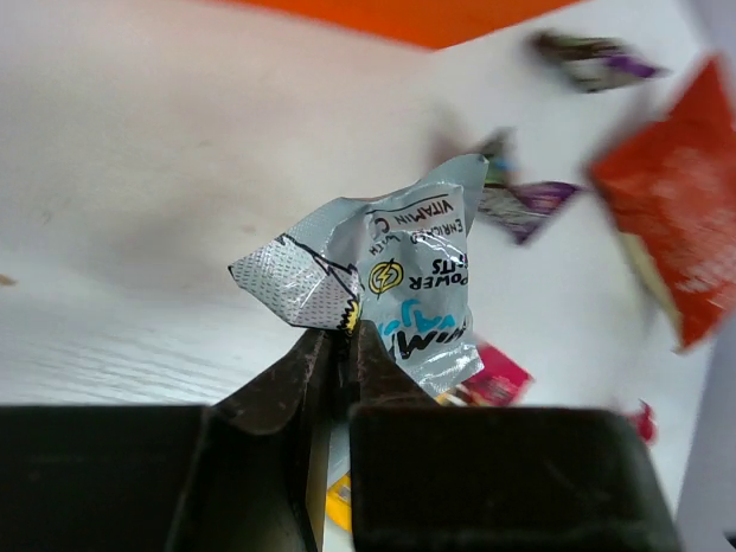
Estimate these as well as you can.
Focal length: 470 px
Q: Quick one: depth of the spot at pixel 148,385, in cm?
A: 21.7 cm.
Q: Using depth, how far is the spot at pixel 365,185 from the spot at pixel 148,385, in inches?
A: 6.4 in.
